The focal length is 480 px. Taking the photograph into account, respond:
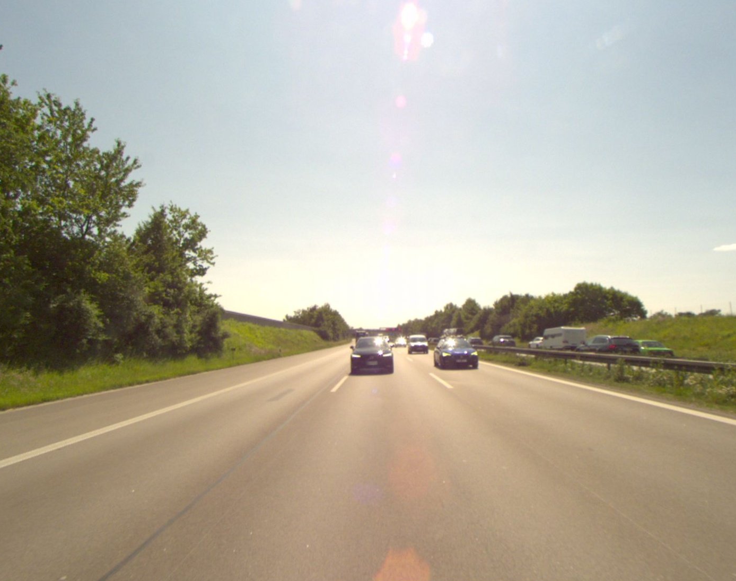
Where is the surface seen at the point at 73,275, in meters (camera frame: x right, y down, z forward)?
(-13.64, -0.55, 23.00)

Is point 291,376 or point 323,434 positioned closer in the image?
point 323,434

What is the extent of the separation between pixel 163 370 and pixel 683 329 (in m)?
50.0

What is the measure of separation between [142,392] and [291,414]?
356 inches

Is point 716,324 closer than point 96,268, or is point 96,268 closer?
point 96,268

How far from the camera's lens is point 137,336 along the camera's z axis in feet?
92.1

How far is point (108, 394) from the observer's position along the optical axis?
55.9 ft

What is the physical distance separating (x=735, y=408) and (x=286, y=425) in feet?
29.5

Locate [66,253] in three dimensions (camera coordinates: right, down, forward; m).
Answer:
(-15.12, -1.75, 24.98)

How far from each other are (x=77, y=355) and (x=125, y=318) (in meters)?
4.46

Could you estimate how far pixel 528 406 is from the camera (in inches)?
418

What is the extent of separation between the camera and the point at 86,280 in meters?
23.7

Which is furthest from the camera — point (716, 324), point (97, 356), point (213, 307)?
point (716, 324)

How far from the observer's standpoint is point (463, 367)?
23.7 metres

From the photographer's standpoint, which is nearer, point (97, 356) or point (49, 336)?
point (49, 336)

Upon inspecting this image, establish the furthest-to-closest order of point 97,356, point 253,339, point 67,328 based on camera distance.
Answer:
1. point 253,339
2. point 97,356
3. point 67,328

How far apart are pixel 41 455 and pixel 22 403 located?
7.14 meters

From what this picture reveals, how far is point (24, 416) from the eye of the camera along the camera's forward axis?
39.0 feet

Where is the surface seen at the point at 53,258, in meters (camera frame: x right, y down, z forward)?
(-15.43, -1.41, 24.45)

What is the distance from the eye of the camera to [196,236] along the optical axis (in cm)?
3993

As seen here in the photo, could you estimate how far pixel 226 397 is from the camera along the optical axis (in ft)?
48.4

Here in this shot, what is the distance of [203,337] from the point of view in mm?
36770

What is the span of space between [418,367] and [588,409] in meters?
15.1
